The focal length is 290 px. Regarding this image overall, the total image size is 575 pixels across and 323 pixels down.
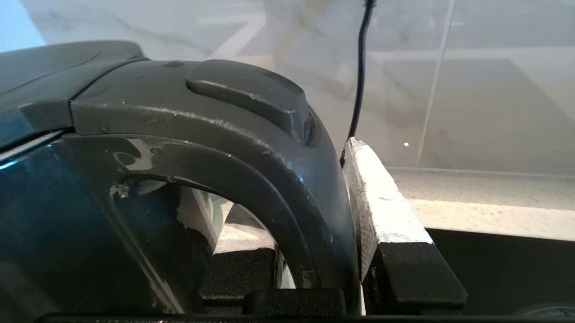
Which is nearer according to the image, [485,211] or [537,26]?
[537,26]

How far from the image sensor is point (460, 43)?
11.95 inches

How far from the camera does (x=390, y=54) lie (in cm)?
32.3

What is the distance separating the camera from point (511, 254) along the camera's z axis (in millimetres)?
325

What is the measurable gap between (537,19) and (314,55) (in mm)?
221

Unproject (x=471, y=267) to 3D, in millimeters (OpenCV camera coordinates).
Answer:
(204, 114, 319)

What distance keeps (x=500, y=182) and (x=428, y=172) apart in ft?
0.29

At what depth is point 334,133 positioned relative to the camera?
390 millimetres

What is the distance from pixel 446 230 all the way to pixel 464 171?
9.1cm

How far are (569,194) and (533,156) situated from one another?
69 mm

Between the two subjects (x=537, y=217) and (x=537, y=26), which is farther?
(x=537, y=217)

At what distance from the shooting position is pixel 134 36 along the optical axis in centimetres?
36.5

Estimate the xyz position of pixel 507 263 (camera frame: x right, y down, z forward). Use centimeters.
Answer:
(24.4, 11.0, 31.7)

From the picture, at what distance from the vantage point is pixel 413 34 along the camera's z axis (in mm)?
307

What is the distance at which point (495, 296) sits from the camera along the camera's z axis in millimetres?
291

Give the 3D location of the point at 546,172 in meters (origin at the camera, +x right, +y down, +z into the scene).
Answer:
(0.335, 0.010, 0.370)

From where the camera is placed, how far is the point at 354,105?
0.37 m

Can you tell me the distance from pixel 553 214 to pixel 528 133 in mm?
112

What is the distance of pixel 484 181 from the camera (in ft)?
1.26

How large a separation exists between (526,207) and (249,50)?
408mm
